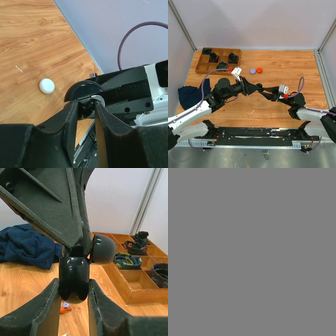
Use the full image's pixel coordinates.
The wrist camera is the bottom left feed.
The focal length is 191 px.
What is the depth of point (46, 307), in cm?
9.0
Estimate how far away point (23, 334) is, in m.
0.052
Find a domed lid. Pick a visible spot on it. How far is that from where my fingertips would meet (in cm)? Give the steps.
Where the fingertips would meet: at (74, 283), depth ≈ 14.9 cm
Domed lid: at (102, 247), depth ≈ 12.0 cm
Ahead = object depth - fingertip depth = 12.0 - 14.9 = -2.9 cm
Right of the fingertips ≈ 1.9 cm
Down from the fingertips ≈ -2.6 cm
Straight-line distance = √(ahead² + right² + down²) = √((-2.9)² + 1.9² + (-2.6)²) = 4.3 cm
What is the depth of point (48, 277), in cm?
52.7
